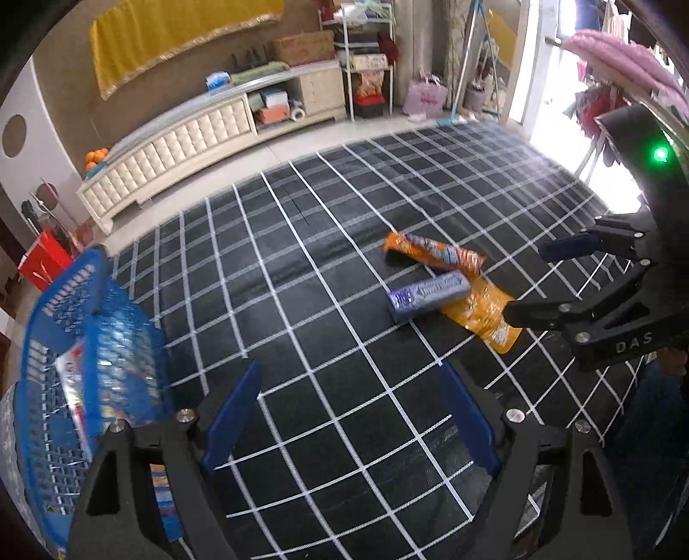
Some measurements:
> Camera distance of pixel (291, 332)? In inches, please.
approx. 9 inches
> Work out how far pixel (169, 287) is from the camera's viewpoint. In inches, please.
approx. 11 inches
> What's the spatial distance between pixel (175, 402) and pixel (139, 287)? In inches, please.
approx. 7 inches
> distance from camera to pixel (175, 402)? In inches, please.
approx. 8 inches
